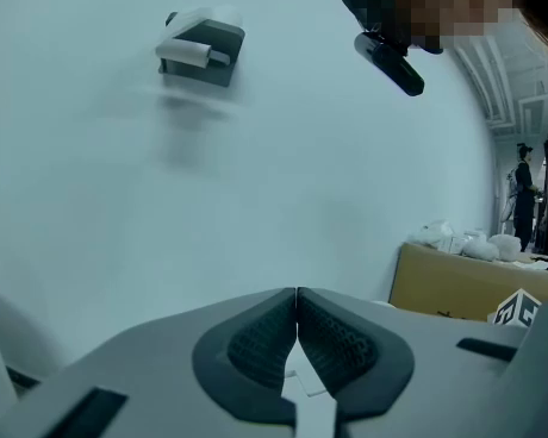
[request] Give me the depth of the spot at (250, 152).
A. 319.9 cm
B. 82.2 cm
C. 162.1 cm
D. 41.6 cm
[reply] D
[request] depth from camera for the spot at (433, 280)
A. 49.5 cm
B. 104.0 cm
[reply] A
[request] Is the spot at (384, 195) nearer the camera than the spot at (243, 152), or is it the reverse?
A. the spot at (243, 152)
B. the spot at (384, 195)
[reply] A
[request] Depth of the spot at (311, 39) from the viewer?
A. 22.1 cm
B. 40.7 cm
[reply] B
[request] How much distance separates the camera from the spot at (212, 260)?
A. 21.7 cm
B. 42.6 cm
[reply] B
